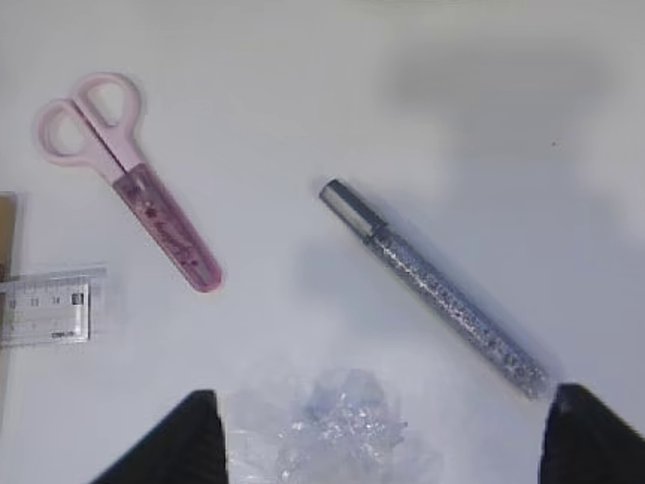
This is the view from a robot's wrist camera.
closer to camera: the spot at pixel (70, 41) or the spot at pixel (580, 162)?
The spot at pixel (580, 162)
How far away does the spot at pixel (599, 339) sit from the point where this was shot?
30.1 centimeters
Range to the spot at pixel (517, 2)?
34.1 centimeters
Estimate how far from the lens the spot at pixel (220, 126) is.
35.7 centimeters
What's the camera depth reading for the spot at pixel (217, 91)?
36.1 centimeters
